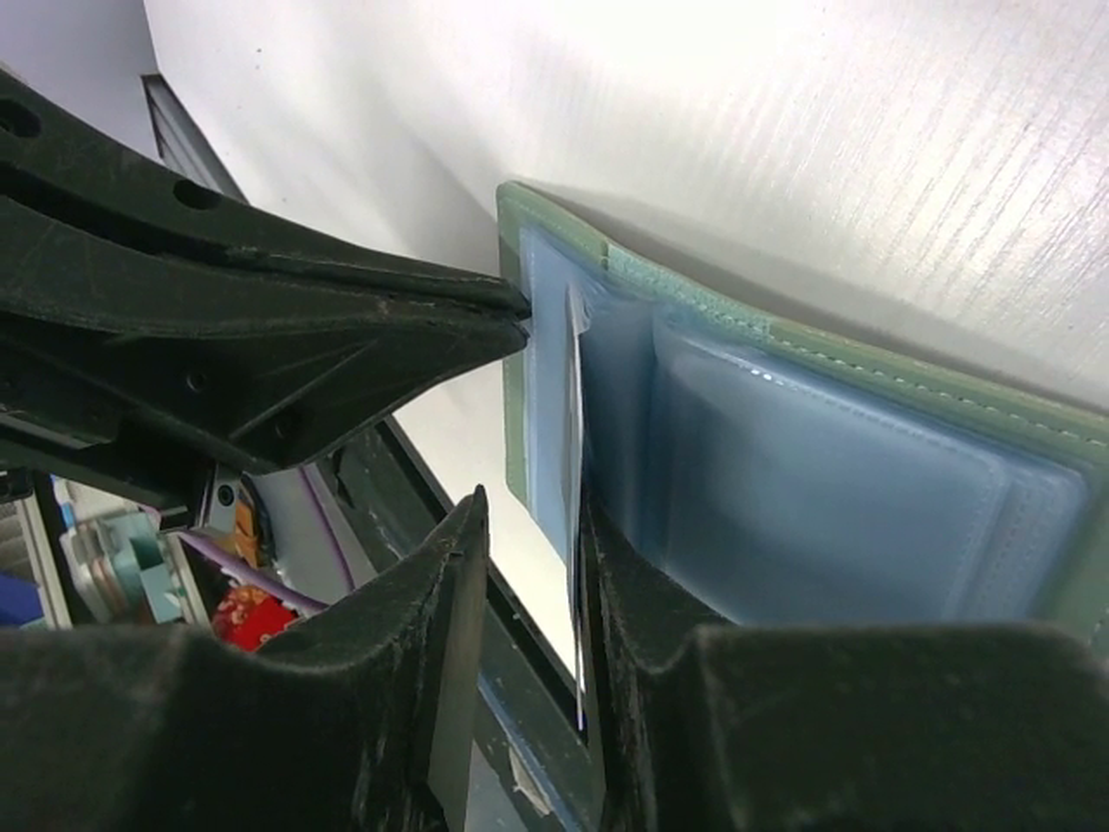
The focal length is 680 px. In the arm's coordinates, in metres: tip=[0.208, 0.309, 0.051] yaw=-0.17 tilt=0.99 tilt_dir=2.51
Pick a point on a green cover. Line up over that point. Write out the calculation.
Green cover: pixel (1068, 434)
Where the gripper would land: (654, 456)
Error right in the picture ≈ 0.079 m
Error up in the picture ≈ 0.043 m
Picture right, in the arm's axes = (cos(yaw), sin(yaw)) = (cos(-0.17), sin(-0.17)) = (0.986, -0.169)
Picture up, in the arm's axes = (-sin(yaw), cos(yaw)) = (0.169, 0.986)
Move = error right × picture right + error up × picture up = 0.079 × (0.986, -0.169) + 0.043 × (0.169, 0.986) = (0.085, 0.029) m
New position = tip + move = (0.208, 0.309) + (0.085, 0.029) = (0.293, 0.338) m
Distance to move = √(0.085² + 0.029²) = 0.090 m
Lined up already (within 0.02 m)? 0.090 ≥ 0.02, so no
